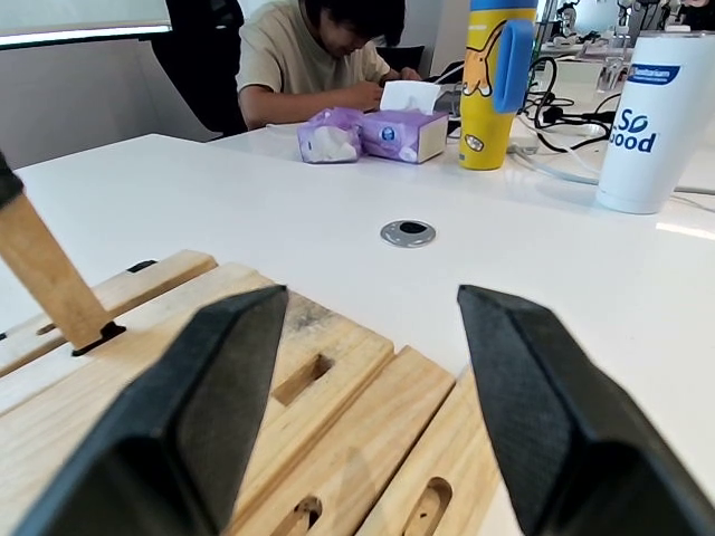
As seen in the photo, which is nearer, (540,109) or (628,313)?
(628,313)

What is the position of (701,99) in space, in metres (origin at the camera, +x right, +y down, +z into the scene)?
(0.308, -0.167, 0.298)

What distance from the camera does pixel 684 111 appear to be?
306 millimetres

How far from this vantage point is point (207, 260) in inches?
11.74

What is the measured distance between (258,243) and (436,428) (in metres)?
0.267

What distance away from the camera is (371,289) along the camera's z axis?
27.9cm

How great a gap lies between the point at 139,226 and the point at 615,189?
0.544 m

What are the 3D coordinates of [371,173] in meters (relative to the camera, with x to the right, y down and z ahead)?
(0.015, -0.172, 0.527)

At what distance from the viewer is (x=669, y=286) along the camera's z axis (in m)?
0.265

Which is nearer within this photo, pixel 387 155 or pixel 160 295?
pixel 160 295

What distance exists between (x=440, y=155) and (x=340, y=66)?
0.667 metres

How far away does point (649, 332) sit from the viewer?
22.6 cm

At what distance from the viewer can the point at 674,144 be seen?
0.323 metres

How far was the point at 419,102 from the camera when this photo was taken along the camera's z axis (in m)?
0.554

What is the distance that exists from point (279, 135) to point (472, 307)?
0.786m

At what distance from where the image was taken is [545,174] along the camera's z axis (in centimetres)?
48.8

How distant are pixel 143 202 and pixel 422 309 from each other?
414 mm

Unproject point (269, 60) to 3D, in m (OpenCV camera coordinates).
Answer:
(-0.241, -0.584, 0.887)

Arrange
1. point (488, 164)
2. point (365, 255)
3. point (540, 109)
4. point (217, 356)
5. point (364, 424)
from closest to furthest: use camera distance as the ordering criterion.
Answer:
point (217, 356) < point (364, 424) < point (365, 255) < point (488, 164) < point (540, 109)

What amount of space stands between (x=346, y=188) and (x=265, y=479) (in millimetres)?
403

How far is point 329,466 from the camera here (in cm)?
14.3

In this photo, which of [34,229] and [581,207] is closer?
[34,229]

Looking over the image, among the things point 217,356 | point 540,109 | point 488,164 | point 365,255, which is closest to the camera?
point 217,356
